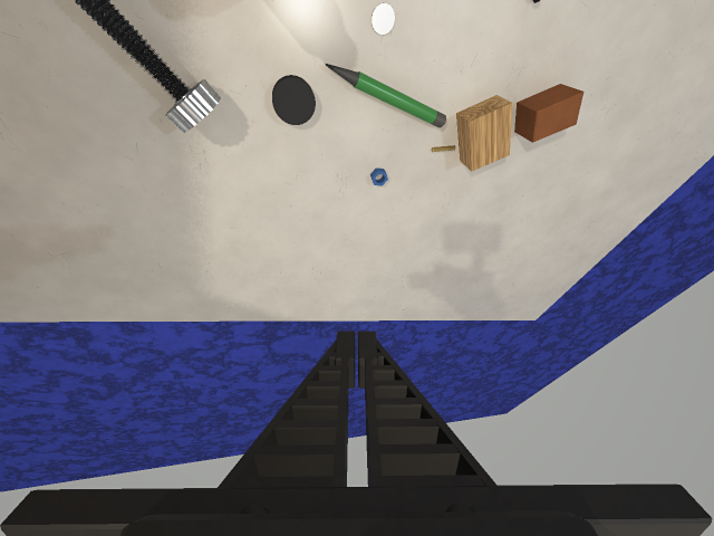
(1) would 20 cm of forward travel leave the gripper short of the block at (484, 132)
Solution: Yes.
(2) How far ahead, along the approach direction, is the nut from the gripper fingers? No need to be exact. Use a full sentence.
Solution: Depth-wise, along the approach, the nut lies in front of the fingers by 31 cm.
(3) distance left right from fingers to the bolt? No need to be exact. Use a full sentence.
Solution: Compared with the fingertips, the bolt sits off to the side by 17 cm left.
